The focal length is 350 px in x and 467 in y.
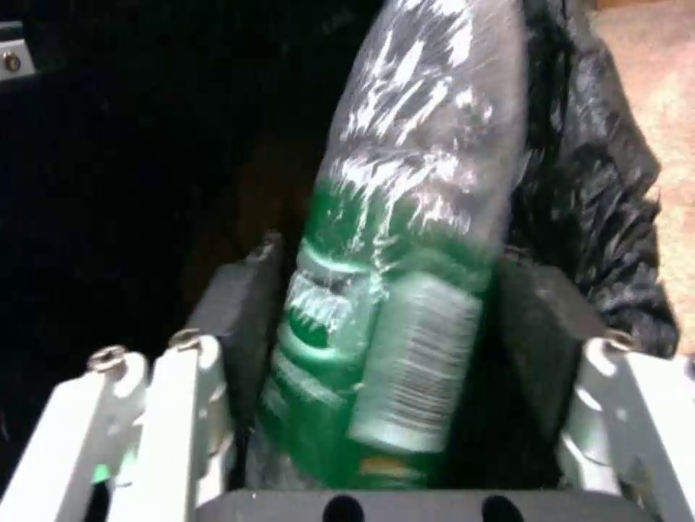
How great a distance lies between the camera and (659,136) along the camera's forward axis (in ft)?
1.746

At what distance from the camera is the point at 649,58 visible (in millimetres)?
688

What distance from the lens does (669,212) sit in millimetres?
434

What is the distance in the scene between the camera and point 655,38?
0.730m

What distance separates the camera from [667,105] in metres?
0.572
